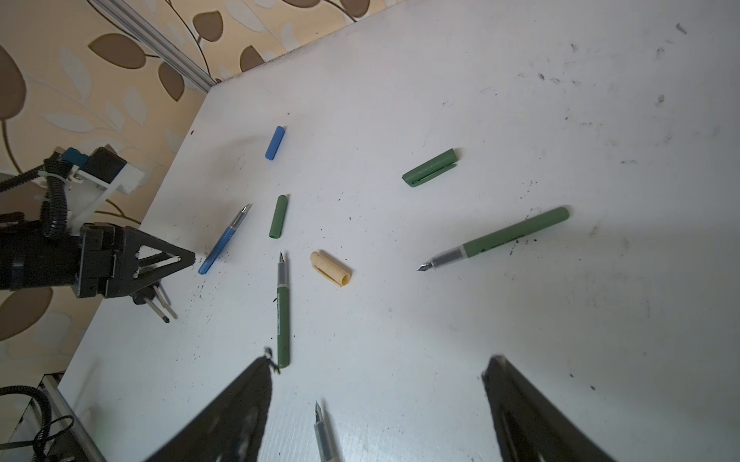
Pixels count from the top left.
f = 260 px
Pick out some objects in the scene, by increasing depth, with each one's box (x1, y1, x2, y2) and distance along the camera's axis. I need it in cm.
1. silver fountain pen: [314, 402, 335, 462]; 21.6 cm
2. green fountain pen: [418, 207, 569, 271]; 21.8 cm
3. green pen cap: [402, 149, 457, 187]; 26.1 cm
4. beige pen cap: [310, 251, 350, 287]; 27.5 cm
5. green fountain pen: [277, 253, 290, 368]; 28.1 cm
6. green pen cap: [269, 195, 288, 239]; 34.8 cm
7. blue pen cap: [265, 126, 285, 161]; 43.4 cm

